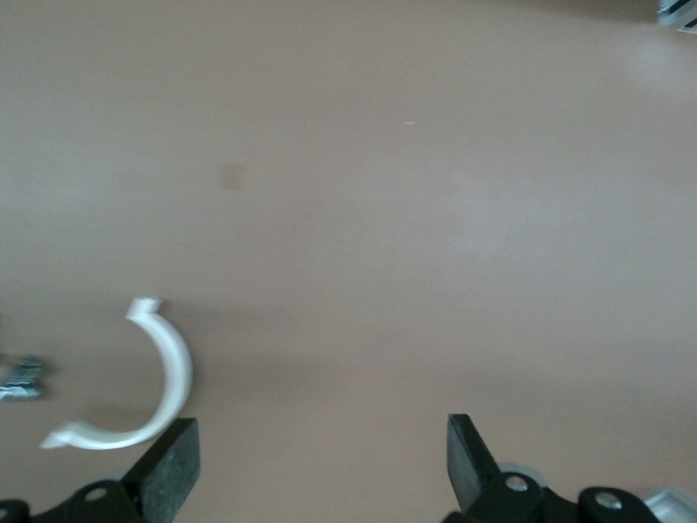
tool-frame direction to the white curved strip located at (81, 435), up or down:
Down.
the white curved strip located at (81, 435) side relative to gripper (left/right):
Left.
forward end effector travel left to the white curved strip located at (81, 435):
29.8 cm.
